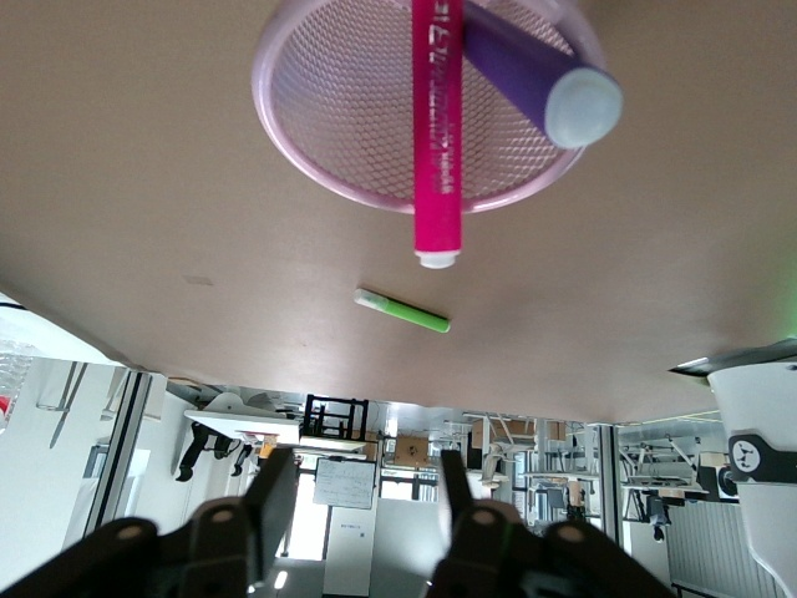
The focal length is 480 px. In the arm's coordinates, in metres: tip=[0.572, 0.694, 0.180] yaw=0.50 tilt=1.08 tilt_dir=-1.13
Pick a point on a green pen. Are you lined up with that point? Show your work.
Green pen: pixel (394, 308)
Going straight down, the gripper lands at: (414, 67)
Offset right in the picture ≈ -0.012 m
Offset up in the picture ≈ -0.325 m
Picture right, in the arm's axes = (cos(yaw), sin(yaw)) = (cos(0.50), sin(0.50)) = (0.878, 0.479)
Picture up, in the arm's axes = (-sin(yaw), cos(yaw)) = (-0.479, 0.878)
Move = offset right × picture right + offset up × picture up = -0.012 × (0.878, 0.479) + (-0.325) × (-0.479, 0.878) = (0.145, -0.291) m
Target = tip + move = (0.572, 0.694) + (0.145, -0.291) = (0.717, 0.403) m
Length of the move = √(0.145² + (-0.291)²) = 0.325 m
Lined up (within 0.02 m)? 0.325 ≥ 0.02, so no
